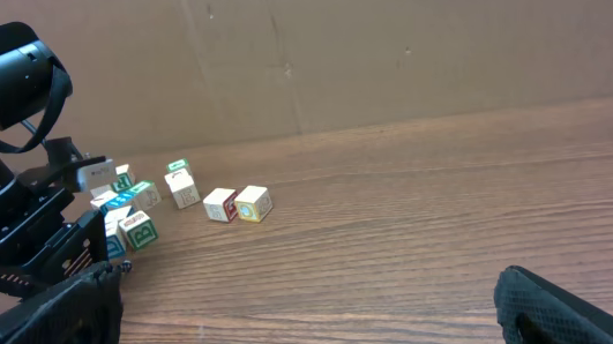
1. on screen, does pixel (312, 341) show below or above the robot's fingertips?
Below.
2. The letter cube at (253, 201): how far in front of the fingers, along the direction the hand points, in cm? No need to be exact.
29cm.
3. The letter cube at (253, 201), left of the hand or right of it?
Left.
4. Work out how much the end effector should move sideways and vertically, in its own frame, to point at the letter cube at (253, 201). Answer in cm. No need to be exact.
Left 8cm / down 17cm.
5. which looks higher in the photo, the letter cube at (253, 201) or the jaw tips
The letter cube at (253, 201).
